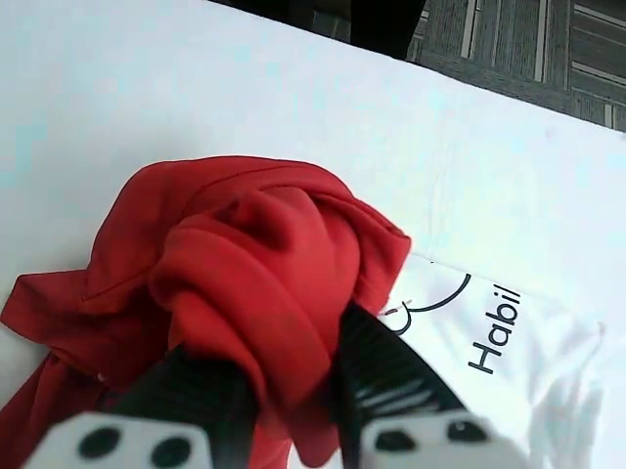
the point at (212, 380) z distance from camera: 9 centimetres
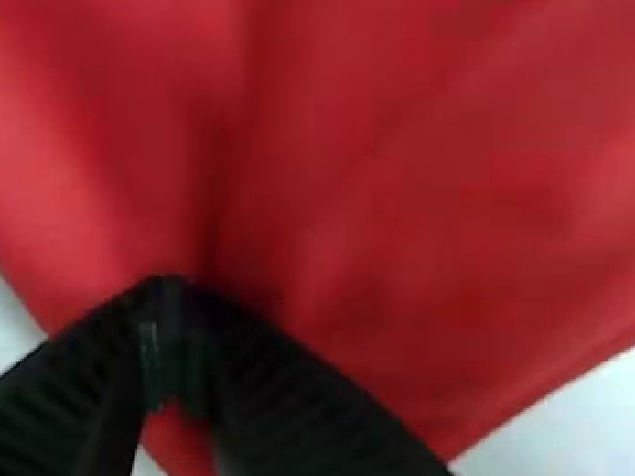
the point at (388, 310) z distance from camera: 13 centimetres
